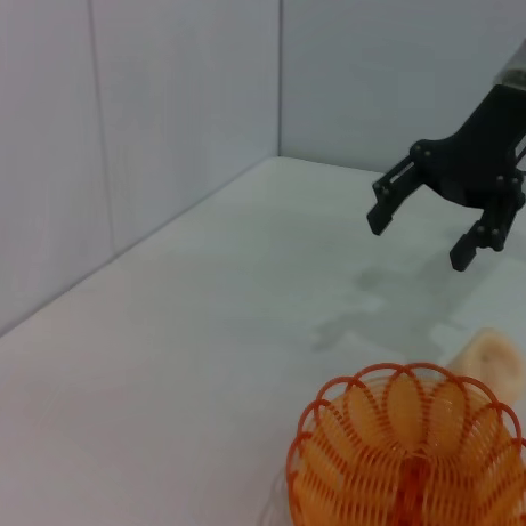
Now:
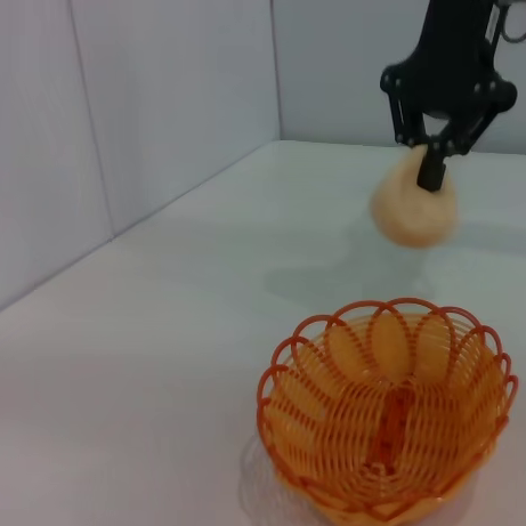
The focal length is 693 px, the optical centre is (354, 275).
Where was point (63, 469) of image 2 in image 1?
[77, 521]
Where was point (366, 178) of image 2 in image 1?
[366, 207]
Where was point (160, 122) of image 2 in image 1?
[169, 140]
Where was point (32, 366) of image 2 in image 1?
[38, 399]
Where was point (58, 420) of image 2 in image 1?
[69, 464]
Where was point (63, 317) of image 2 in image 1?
[67, 344]
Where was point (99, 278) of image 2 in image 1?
[102, 302]
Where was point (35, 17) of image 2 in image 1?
[62, 36]
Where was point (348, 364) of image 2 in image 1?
[364, 428]
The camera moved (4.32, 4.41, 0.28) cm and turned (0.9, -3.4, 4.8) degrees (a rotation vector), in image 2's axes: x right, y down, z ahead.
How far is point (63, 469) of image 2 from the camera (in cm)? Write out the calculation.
In image 1: (77, 521)
Lens distortion: small
Corrected for the turn = (77, 521) rotated by (-0.9, 3.4, -4.8) degrees = (144, 548)
Shift in x = 144 - 63 = 81 px
Pixels from centre = 144 - 354 = -210 px
Depth = (focal length * move right - pixels from centre * move ahead) / shift = (693 * 4.32 - (-210) * 0.28) / 81 = (2993.76 - (-58.8)) / 81 = 3052.56 / 81 = 37.7 cm
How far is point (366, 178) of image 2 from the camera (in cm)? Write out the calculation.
In image 1: (366, 207)
Lens distortion: small
Corrected for the turn = (366, 207) rotated by (-0.9, 3.4, -4.8) degrees = (402, 215)
Shift in y = 215 - 178 = 37 px
Pixels from centre = 215 - 275 = -60 px
Depth = (focal length * move down - pixels from centre * move ahead) / shift = (693 * 4.41 - (-60) * 0.28) / 37 = (3056.13 - (-16.8)) / 37 = 3072.93 / 37 = 83.1 cm
